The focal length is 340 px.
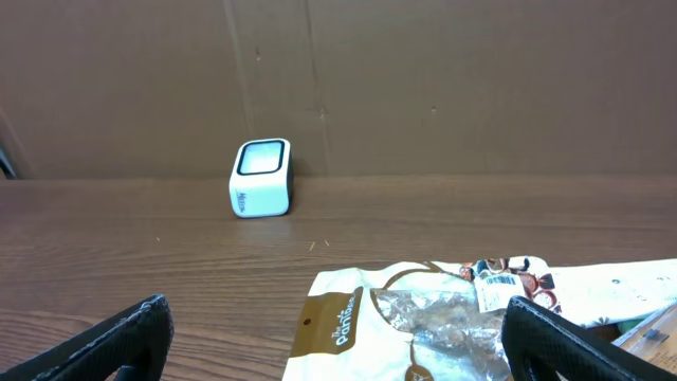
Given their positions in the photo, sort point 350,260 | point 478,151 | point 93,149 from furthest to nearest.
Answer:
point 93,149 > point 478,151 > point 350,260

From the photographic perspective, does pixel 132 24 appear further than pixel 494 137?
Yes

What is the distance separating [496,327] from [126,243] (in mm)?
499

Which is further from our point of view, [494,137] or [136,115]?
[136,115]

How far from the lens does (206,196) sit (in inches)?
24.80

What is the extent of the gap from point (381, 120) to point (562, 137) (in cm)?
28.9

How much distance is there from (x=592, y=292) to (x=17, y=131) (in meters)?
1.12

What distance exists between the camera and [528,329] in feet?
0.27

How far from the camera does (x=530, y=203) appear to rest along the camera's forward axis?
0.49m

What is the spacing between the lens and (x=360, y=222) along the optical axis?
0.49m

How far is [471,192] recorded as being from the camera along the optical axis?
542 millimetres

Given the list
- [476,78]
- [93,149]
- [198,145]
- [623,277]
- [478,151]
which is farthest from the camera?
[93,149]

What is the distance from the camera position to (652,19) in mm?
455

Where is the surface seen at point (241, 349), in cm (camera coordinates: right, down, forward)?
(-8.6, 14.8, 31.5)

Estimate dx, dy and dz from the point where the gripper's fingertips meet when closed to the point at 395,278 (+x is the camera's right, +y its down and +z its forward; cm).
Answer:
(6.0, 5.6, 25.1)

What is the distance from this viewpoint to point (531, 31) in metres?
0.49

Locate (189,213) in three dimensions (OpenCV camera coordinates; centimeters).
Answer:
(-24.6, 4.1, 57.8)

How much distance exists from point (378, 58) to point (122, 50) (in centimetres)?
48.5

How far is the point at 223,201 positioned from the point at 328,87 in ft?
0.89

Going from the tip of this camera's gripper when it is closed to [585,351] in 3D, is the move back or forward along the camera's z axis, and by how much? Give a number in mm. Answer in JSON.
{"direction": "back", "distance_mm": 30}

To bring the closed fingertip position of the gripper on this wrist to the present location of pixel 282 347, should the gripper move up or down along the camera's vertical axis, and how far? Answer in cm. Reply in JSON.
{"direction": "down", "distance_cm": 11.0}

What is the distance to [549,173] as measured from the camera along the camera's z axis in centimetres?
56.9

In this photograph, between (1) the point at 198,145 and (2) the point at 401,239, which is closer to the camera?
(2) the point at 401,239

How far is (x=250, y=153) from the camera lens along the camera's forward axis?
0.57 metres

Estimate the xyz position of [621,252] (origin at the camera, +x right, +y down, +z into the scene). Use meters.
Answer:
(0.318, 0.071, 0.378)

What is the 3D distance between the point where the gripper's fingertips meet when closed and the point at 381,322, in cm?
22.0

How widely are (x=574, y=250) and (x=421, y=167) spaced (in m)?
0.28
